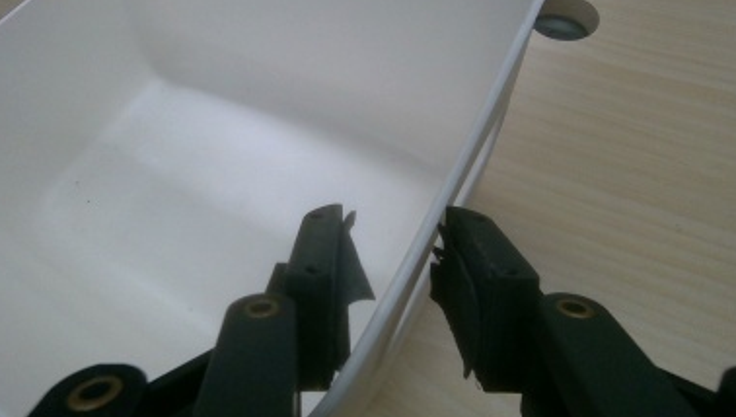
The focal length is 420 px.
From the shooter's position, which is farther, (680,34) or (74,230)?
(680,34)

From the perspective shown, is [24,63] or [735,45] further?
[735,45]

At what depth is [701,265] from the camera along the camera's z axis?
0.730ft

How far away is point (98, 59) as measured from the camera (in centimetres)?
25.5

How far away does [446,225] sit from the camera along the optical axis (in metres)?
0.098

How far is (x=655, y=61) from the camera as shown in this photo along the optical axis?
0.942 ft

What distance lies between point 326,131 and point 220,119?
0.073 meters

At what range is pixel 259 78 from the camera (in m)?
0.267

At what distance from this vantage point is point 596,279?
0.223 metres

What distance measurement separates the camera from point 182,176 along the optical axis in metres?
0.260

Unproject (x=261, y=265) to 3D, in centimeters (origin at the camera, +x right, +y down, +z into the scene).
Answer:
(-5.8, 3.2, 23.0)

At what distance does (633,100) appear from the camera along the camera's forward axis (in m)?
0.274

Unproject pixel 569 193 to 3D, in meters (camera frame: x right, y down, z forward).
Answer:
(0.116, -0.008, 0.246)

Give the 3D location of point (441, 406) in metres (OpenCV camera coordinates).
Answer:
(0.034, 0.093, 0.198)

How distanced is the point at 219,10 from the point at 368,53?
0.094m

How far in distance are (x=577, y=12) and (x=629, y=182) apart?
0.154 m

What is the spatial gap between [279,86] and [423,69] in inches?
3.76

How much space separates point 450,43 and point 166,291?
0.197 m

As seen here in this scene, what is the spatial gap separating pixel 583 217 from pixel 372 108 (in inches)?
5.28

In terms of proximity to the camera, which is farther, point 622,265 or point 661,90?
point 661,90

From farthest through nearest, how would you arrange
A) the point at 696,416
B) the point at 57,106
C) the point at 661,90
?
the point at 661,90, the point at 57,106, the point at 696,416

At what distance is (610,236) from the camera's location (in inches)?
9.17

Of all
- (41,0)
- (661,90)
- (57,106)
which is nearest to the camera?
(41,0)
